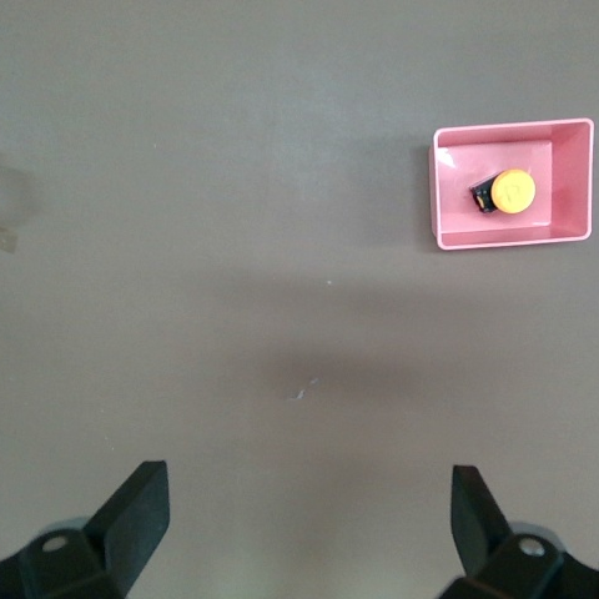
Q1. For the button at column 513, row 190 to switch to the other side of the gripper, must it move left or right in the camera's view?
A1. left

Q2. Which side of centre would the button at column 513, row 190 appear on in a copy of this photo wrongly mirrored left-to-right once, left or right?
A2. left

